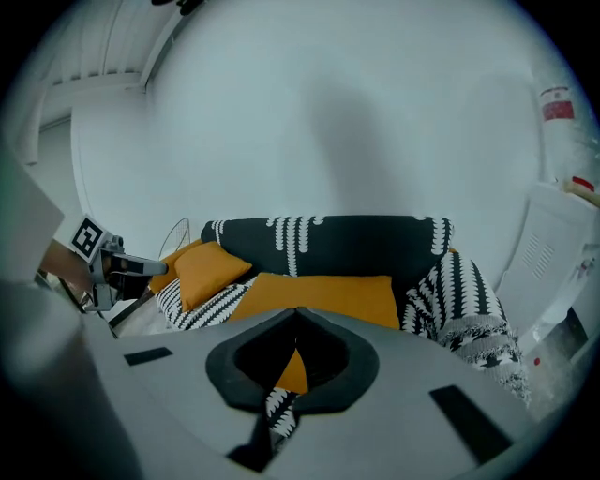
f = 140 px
The larger orange cushion at (323, 296) is how far from the camera?
(A) 1698 mm
(B) 855 mm
(C) 430 mm
Answer: C
how far away is the spot at pixel (269, 149) from the camera in this shot
(A) 600 mm
(B) 1020 mm
(C) 1733 mm
Answer: A
Tell me the distance from the viewpoint to the spot at pixel (321, 302).
(A) 415 mm
(B) 1934 mm
(C) 4177 mm
(D) 896 mm
Answer: A
How far into the scene is the spot at pixel (382, 229), counting from the camera?
(A) 270 mm
(B) 476 mm
(C) 154 mm
Answer: B
What's farther from the viewpoint: the spot at pixel (367, 280) or the spot at pixel (267, 157)?
(A) the spot at pixel (267, 157)
(B) the spot at pixel (367, 280)
Answer: A
Depth reading at the spot at pixel (415, 329)?
(A) 321 mm
(B) 221 mm
Answer: A
What's the length of the vector from the spot at pixel (367, 280) to the larger orange cushion at (323, 296)?
(A) 167 mm
(B) 80 mm
(C) 38 mm
(D) 347 mm
Answer: A
